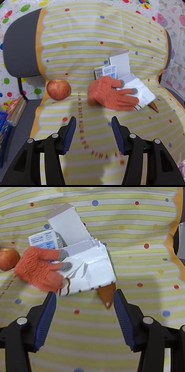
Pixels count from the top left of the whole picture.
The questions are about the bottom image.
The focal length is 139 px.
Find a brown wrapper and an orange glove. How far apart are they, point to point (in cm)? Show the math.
Brown wrapper: pixel (107, 294), depth ≈ 26.0 cm
Orange glove: pixel (41, 271), depth ≈ 31.3 cm
Offset in the image plane ≈ 14.9 cm
Depth offset = 31.3 - 26.0 = 5.3 cm
Straight-line distance = sqrt(offset in the image plane^2 + depth offset^2) = sqrt(14.9^2 + 5.3^2) = 15.8 cm
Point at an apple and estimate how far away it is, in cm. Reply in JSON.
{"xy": [7, 258], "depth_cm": 37.5}
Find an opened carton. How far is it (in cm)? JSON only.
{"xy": [66, 228], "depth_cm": 33.8}
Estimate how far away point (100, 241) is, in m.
0.368
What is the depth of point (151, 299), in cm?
23.8
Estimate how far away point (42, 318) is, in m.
0.084
